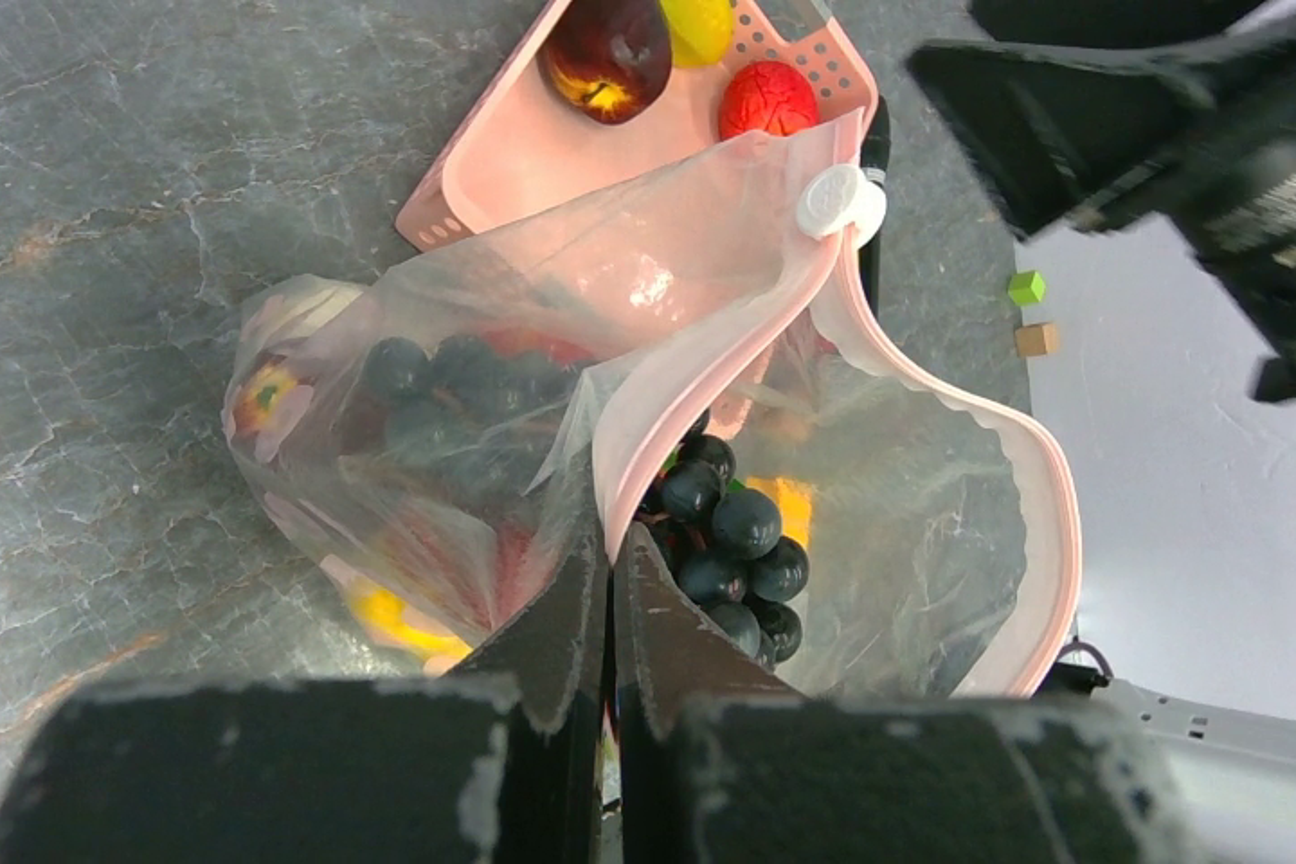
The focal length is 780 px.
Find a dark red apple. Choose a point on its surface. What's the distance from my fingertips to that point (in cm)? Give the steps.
Where the fingertips would meet: pixel (612, 532), depth: about 14.9 cm
Dark red apple: pixel (607, 53), depth: about 42.1 cm
Forward = object depth - fingertip depth = 42.1 - 14.9 = 27.2 cm
Right of the fingertips: about -0.6 cm
Down from the fingertips: about -22.6 cm
Distance = sqrt(forward^2 + right^2 + down^2) = sqrt(27.2^2 + (-0.6)^2 + (-22.6)^2) = 35.4 cm
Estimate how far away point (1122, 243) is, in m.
0.76
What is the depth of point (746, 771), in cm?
3.1
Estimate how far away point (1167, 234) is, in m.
0.73
